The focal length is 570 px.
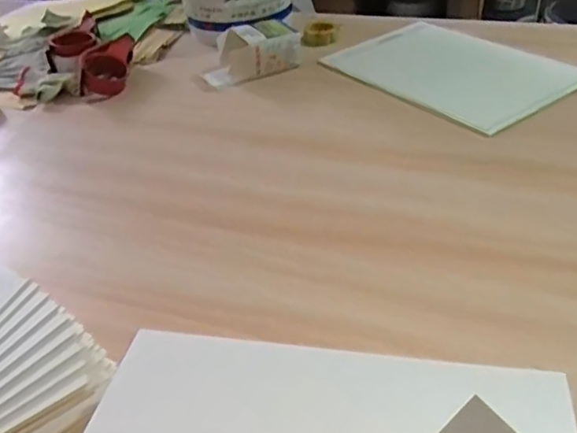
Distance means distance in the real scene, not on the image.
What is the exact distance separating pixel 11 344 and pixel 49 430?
8.0cm

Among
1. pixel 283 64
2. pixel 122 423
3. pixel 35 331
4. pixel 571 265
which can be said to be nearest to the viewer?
pixel 122 423

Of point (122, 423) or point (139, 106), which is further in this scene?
point (139, 106)

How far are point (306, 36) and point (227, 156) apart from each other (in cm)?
37.3

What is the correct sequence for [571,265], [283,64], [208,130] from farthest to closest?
1. [283,64]
2. [208,130]
3. [571,265]

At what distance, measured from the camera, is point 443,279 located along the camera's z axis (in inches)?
23.34

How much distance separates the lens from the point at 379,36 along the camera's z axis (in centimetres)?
109.9

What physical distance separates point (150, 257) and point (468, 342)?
356 millimetres

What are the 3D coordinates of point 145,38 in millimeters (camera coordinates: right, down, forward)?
(-286, -355, 1145)

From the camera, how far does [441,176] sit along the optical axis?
783 mm

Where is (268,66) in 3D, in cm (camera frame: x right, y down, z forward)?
(-3.5, -26.0, 99.4)

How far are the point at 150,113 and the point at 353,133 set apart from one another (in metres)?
0.337

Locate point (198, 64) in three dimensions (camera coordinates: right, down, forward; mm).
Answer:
(-163, -277, 1043)

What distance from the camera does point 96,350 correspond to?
0.500 m

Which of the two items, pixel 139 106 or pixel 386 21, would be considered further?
pixel 386 21

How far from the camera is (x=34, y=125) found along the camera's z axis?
92.8 centimetres

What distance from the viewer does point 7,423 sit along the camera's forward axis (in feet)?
1.398

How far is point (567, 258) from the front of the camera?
59.6cm

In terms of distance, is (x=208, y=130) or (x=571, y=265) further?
(x=208, y=130)

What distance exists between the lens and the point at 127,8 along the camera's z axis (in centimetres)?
129.2

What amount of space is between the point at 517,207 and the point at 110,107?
66.3 centimetres

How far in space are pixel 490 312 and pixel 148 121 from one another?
0.626m

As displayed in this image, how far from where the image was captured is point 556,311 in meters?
0.528
